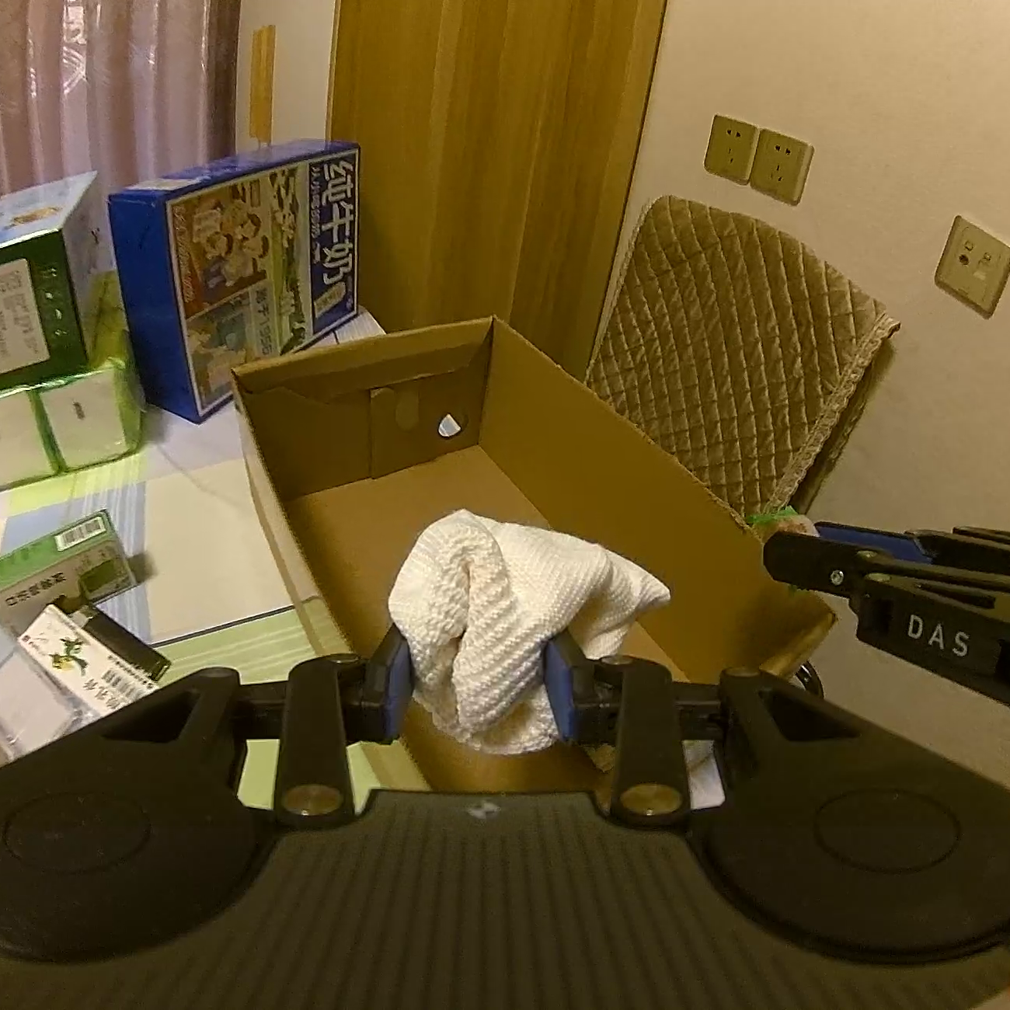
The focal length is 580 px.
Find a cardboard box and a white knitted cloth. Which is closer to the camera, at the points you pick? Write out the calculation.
Cardboard box: at (236, 254), depth ≈ 47.8 cm
White knitted cloth: at (482, 590), depth ≈ 14.1 cm
Depths: 14.1 < 47.8
Answer: white knitted cloth
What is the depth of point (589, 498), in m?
0.42
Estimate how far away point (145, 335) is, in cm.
47.6
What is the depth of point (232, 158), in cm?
48.8
